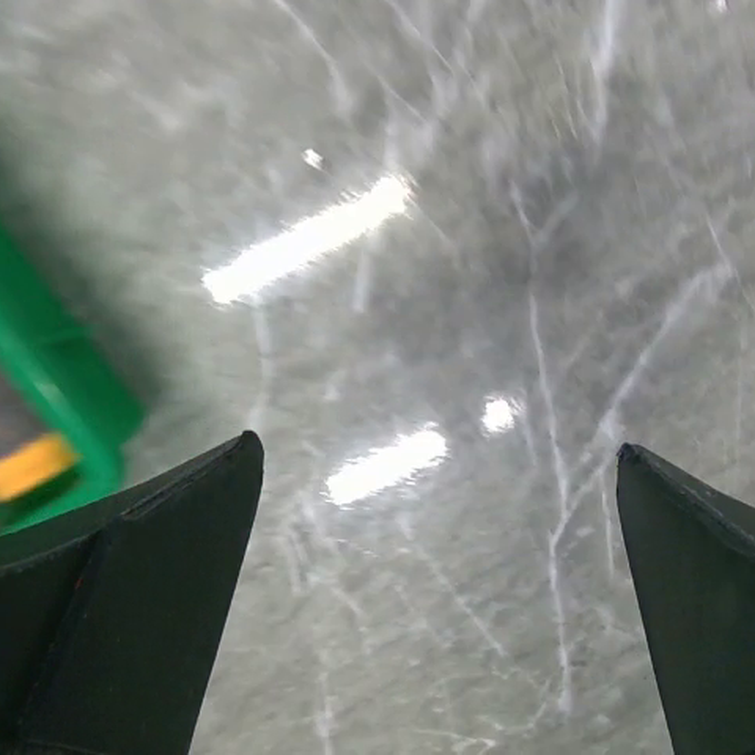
[request] how much distance between gripper fingers and the orange towel seen at (24, 467)
Report lengths in m. Digits only.
[reply] 0.181
